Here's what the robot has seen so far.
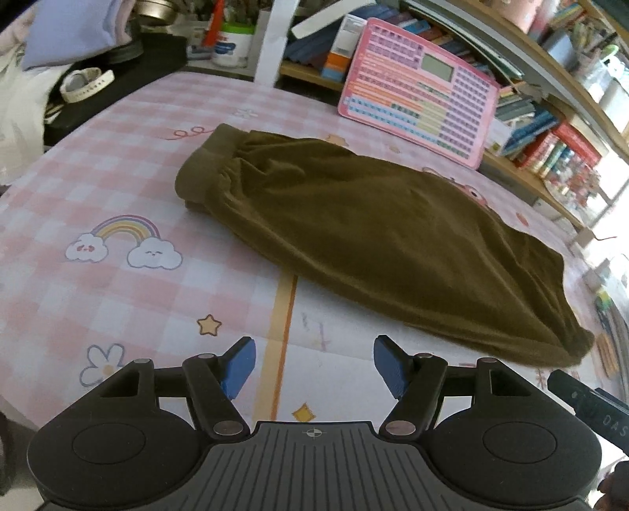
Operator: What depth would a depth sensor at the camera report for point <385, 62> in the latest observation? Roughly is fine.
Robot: 41 centimeters
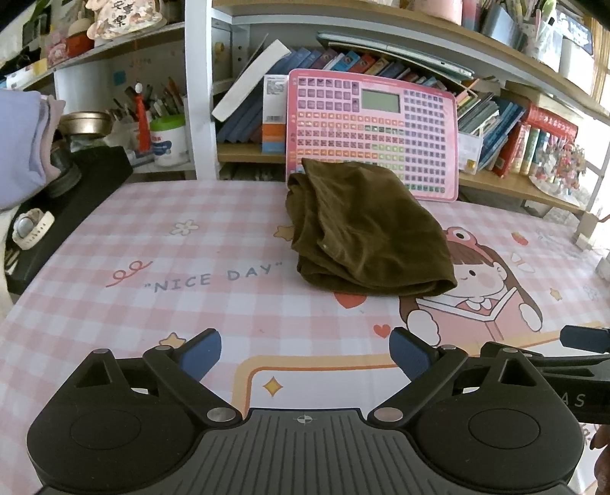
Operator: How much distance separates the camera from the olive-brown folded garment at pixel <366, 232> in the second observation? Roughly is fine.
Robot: 30 centimeters
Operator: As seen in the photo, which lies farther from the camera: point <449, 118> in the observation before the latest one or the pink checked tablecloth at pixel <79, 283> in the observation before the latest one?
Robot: Point <449, 118> in the observation before the latest one
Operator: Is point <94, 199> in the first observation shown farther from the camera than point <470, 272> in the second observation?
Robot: No
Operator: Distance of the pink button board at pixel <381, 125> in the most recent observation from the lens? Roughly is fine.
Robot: 42 centimeters
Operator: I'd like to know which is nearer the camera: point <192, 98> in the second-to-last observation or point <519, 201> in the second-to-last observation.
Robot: Point <192, 98> in the second-to-last observation
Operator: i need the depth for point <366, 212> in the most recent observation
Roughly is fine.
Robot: 31 centimeters
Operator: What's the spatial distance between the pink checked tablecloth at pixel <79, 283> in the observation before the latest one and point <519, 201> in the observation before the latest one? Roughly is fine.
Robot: 75 centimeters
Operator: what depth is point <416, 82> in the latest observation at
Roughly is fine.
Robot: 42 centimeters
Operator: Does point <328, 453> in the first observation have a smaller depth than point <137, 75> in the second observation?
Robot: Yes
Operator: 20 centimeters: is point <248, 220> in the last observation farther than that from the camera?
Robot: Yes
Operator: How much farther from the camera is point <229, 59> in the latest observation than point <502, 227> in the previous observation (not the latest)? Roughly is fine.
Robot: 16 centimeters
